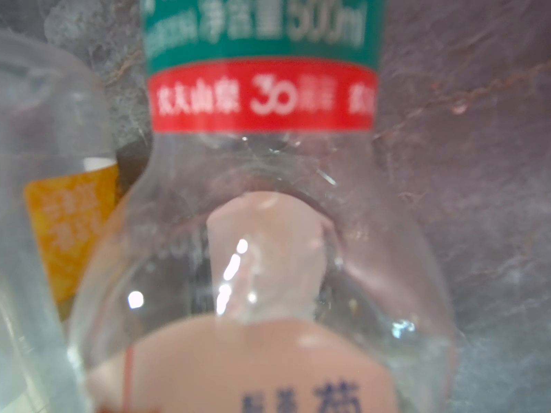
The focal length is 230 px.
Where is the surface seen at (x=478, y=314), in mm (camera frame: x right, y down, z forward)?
(78, 39, 98)

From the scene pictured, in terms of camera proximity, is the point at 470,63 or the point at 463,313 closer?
the point at 470,63

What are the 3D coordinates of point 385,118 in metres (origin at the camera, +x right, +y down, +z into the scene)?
(0.035, -0.027, 0.077)

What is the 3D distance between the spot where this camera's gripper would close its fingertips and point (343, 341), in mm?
47

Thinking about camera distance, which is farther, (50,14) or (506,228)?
(506,228)

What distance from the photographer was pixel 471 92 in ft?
0.249

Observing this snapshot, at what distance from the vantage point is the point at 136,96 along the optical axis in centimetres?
7.4

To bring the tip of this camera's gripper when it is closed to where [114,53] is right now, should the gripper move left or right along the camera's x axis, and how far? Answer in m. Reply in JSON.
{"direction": "left", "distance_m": 0.043}

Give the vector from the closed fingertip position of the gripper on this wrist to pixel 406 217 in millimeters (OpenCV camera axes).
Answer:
(55, -45, -8)

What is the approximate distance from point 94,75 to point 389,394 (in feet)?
0.401

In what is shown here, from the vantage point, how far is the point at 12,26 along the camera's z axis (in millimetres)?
67

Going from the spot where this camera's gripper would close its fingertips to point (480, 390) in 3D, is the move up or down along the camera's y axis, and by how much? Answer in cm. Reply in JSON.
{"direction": "down", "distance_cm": 2.6}

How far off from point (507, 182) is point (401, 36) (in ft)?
0.188

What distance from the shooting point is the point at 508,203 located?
0.086 m

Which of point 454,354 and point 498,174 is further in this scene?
point 454,354

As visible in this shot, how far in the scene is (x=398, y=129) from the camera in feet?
0.257

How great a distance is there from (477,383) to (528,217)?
0.070 meters

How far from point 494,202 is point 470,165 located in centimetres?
1.5

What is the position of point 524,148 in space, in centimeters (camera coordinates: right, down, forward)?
(7.9, -1.7, 8.1)

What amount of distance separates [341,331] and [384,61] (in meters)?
0.074

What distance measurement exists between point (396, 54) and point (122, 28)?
3.35 inches

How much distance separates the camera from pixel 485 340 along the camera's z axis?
0.334ft

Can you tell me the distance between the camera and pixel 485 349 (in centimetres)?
10.3

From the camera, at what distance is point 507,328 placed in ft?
0.329

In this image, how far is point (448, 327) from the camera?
0.328 ft
